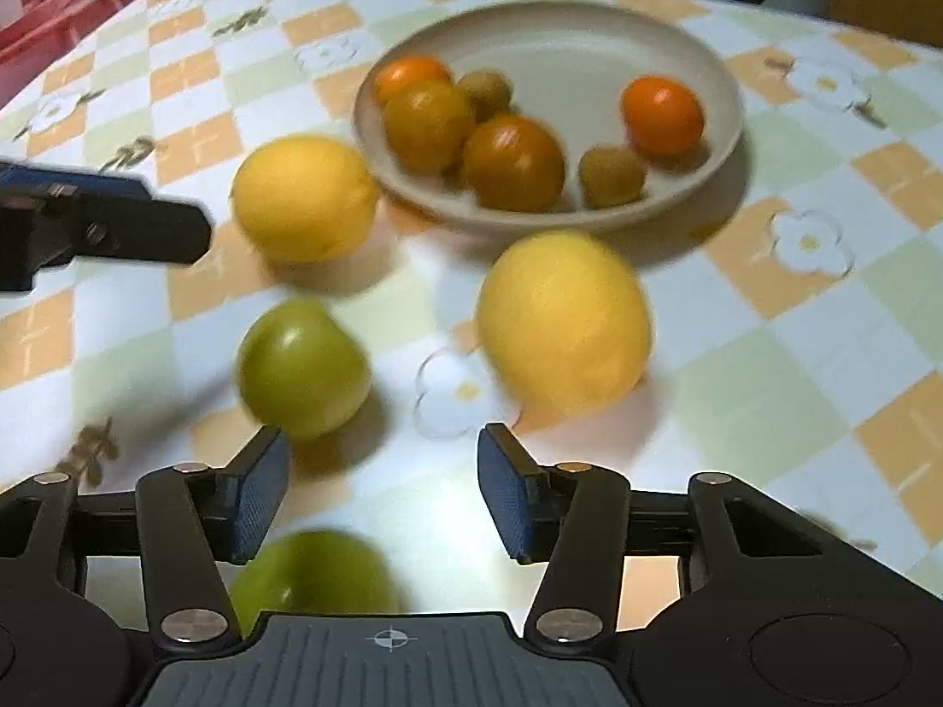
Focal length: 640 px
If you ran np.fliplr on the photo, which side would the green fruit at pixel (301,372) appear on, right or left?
right
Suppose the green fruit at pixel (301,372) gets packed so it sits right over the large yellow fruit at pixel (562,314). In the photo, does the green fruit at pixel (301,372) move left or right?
right
